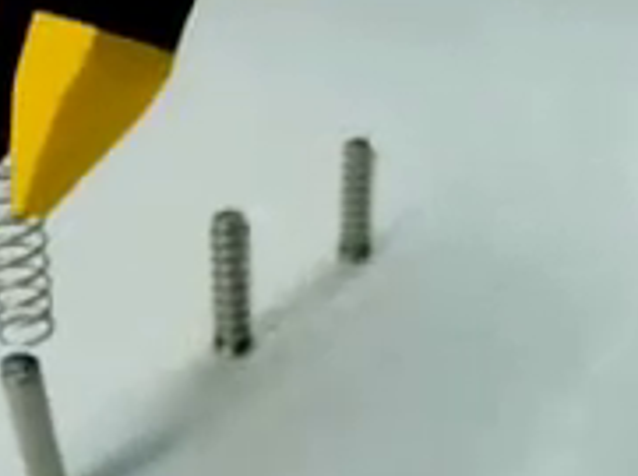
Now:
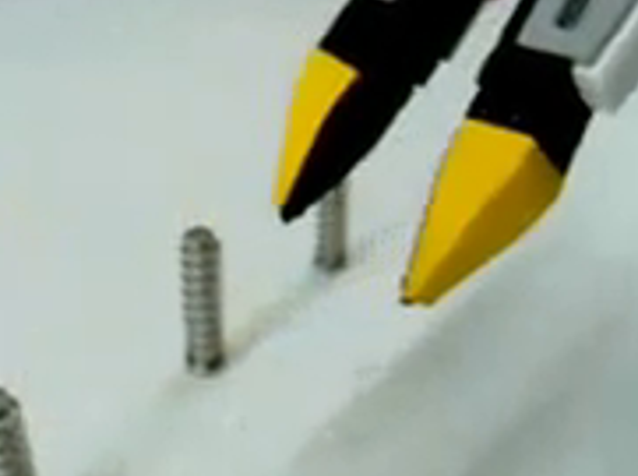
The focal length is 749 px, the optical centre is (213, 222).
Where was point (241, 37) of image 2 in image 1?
[261, 40]
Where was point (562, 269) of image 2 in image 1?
[579, 262]
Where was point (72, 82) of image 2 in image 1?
hidden
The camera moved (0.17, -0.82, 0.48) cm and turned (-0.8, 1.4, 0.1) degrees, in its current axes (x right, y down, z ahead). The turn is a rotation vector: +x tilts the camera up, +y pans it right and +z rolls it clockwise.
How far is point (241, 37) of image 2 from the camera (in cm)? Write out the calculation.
Same point in image 1: (261, 40)
Lens distortion: small
With the camera's turn undone = (261, 40) rotated by (0.8, -1.4, -0.1) degrees = (242, 29)
Shift in y = 29 - 37 = -8 px, too small to triangulate
Depth by eye ≈ 75.9 cm
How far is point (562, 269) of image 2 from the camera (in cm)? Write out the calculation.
Same point in image 1: (579, 262)
Lens distortion: too large to triangulate
Depth by eye ≈ 33.9 cm
